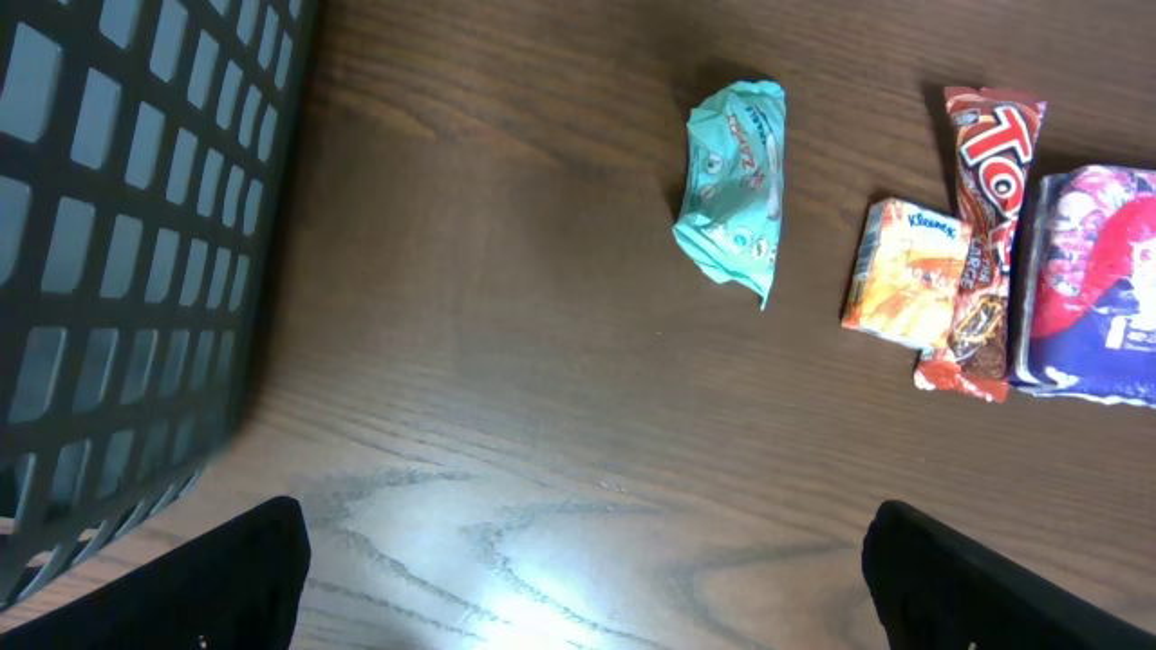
Q1. For a two-finger grasp, how wide is the teal pack at (728, 226)?
A1. It's about 4.9 cm across.

Q2. How far off is the packet at (997, 116) from whoever took this picture?
A2. 31.1 cm.

Q3. Let me know the length of the teal pack at (728, 226).
A3. Somewhere around 10.8 cm.

Q4. Report the depth value at the teal pack at (728, 226).
A4. Roughly 30.1 cm from the viewpoint.

Q5. So how far is the packet at (997, 116) from the teal pack at (728, 226)?
A5. That's roughly 16.0 cm.

